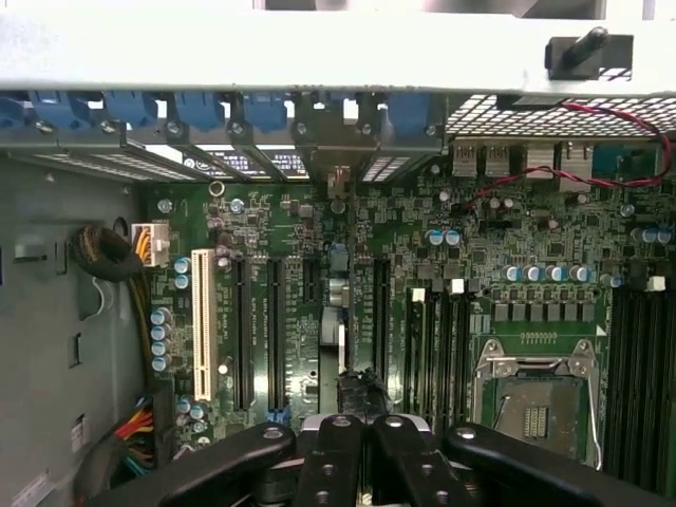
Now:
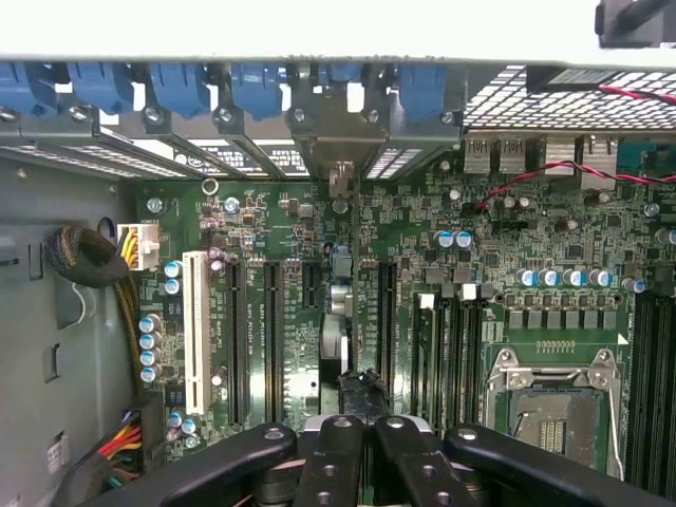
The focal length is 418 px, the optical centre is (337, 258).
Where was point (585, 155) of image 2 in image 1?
[563, 160]
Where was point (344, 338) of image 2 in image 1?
[342, 327]
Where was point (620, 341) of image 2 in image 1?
[598, 333]
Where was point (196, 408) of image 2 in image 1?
[204, 395]
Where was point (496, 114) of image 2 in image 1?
[480, 124]
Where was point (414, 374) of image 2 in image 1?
[407, 363]
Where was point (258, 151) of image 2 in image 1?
[262, 157]
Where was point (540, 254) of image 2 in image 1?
[524, 251]
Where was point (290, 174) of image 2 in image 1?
[292, 177]
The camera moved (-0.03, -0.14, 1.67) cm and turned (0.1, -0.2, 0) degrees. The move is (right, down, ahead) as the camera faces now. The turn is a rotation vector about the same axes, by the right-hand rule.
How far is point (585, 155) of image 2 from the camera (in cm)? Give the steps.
Same point in image 1: (563, 160)
Lens distortion: small
With the camera's turn undone = (563, 160) rotated by (-0.1, 0.2, 0) degrees = (565, 161)
Disparity in x = 565 - 585 = -20 px
Pixels from centre = 565 - 337 = 228 px
Depth = (focal length * move right - pixels from centre * move ahead) / disparity = (418 * (-0.03) - 228 * 1.67) / (-20) = (-12.54 - 380.76) / (-20) = -393.3 / (-20) = 19.7 cm
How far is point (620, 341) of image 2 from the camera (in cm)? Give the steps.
Same point in image 1: (598, 333)
Lens distortion: small
With the camera's turn undone = (598, 333) rotated by (-0.1, 0.2, 0) degrees = (600, 334)
Disparity in x = 600 - 620 = -20 px
Pixels from centre = 600 - 337 = 263 px
Depth = (focal length * move right - pixels from centre * move ahead) / disparity = (418 * (-0.03) - 263 * 1.67) / (-20) = (-12.54 - 439.21) / (-20) = -451.75 / (-20) = 22.6 cm
